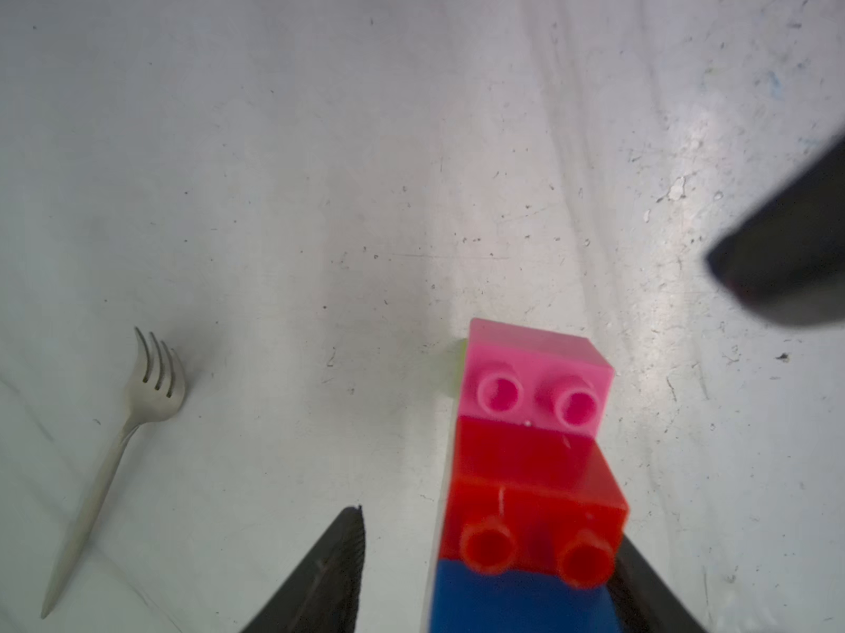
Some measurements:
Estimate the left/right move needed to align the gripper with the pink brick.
Roughly 1.4 centimetres right.

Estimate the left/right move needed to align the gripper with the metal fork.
Roughly 14.8 centimetres left.

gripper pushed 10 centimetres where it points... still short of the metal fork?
no

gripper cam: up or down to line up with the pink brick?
The gripper should go up.

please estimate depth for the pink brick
7.1 centimetres or so.

